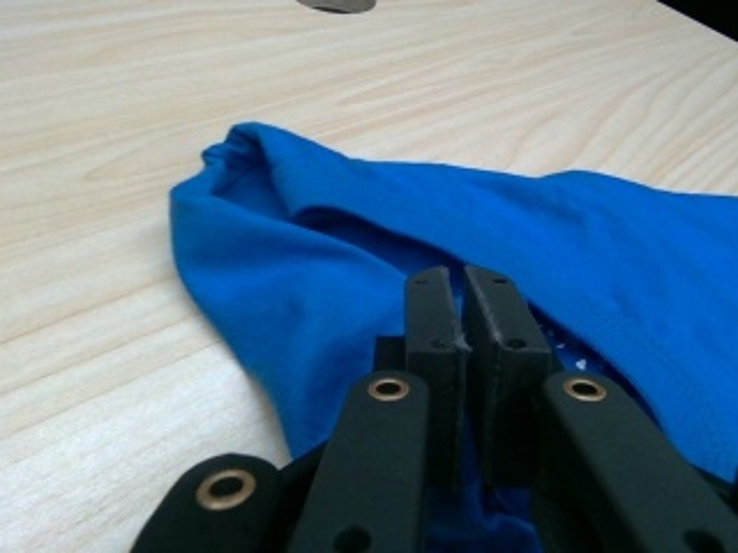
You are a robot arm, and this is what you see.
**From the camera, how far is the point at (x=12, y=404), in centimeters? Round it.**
12

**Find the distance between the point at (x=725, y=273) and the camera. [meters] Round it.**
0.16

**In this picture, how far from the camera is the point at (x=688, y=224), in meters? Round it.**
0.17

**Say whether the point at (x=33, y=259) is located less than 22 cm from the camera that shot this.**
Yep

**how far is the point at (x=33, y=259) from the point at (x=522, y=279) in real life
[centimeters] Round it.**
13

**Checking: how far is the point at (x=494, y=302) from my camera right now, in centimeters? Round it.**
9

